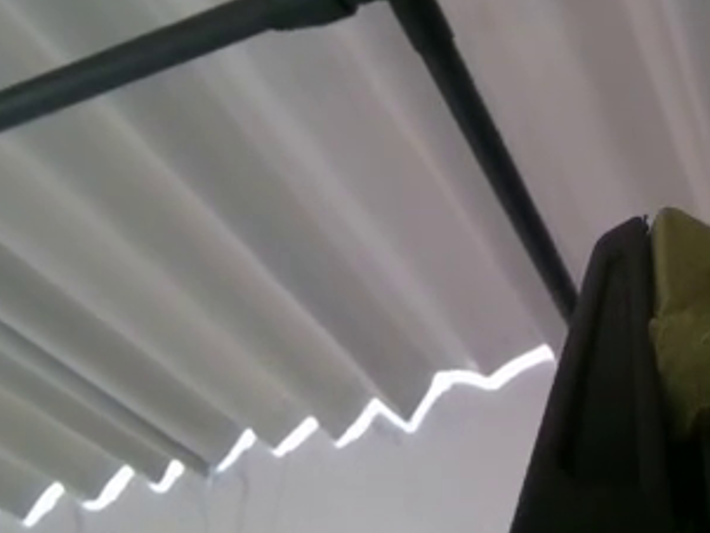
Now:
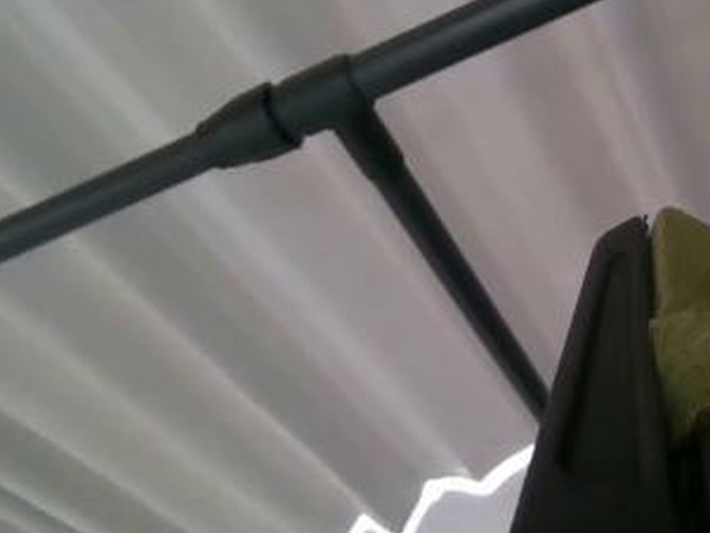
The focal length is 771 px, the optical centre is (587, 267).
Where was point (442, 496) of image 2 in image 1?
[451, 387]
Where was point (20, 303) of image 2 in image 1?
[47, 159]
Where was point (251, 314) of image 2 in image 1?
[274, 192]
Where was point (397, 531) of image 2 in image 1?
[406, 417]
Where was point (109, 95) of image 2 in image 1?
out of view
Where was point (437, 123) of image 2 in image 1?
[469, 14]
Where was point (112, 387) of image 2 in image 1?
[136, 253]
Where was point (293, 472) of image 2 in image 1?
[307, 349]
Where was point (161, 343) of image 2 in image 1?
[186, 213]
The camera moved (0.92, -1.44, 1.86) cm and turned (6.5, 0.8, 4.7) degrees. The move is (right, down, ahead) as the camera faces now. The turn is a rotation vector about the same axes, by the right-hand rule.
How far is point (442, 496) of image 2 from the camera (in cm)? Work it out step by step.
Match in image 1: (451, 387)
Lens distortion: small
Corrected for the turn = (451, 387) rotated by (-6.5, -0.8, -4.7) degrees = (451, 491)
Shift in x = 451 - 442 = 9 px, too small to triangulate
Estimated depth ≈ 161.1 cm
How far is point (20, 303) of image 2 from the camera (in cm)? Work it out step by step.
Match in image 1: (47, 159)
Lens distortion: too large to triangulate
Estimated depth ≈ 113.0 cm
